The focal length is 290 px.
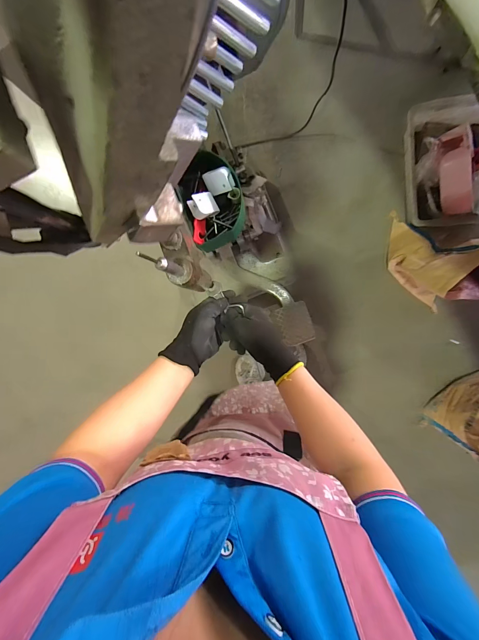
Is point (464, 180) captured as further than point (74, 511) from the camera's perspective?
Yes

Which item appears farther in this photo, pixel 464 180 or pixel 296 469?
pixel 464 180

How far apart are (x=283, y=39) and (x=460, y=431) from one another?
1786 mm

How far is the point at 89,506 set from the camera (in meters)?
0.22

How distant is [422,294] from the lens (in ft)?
4.05

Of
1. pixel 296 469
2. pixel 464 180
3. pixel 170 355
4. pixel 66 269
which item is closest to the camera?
pixel 296 469

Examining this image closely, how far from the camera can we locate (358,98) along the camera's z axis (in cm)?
145.2

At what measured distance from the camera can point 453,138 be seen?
103.6cm

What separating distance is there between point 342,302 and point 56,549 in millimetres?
1410

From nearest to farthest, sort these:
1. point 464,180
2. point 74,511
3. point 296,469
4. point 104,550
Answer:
point 104,550 → point 74,511 → point 296,469 → point 464,180

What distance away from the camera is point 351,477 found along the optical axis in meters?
0.33

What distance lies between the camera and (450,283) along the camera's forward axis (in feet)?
3.02

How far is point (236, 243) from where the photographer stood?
1167 mm

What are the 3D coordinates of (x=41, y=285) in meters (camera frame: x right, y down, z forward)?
(-1.225, -0.214, 1.800)

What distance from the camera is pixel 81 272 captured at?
1.85m

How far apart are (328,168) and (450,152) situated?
17.62 inches

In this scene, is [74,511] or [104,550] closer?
[104,550]

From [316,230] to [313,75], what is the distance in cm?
69.3

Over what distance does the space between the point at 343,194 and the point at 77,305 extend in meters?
1.71

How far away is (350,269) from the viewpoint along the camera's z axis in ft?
4.38

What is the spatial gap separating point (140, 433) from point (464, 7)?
0.77 metres

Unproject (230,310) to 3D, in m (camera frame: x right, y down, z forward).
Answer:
(-0.014, -0.016, 0.493)

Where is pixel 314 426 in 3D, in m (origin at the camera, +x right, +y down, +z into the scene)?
(0.096, 0.136, 0.368)
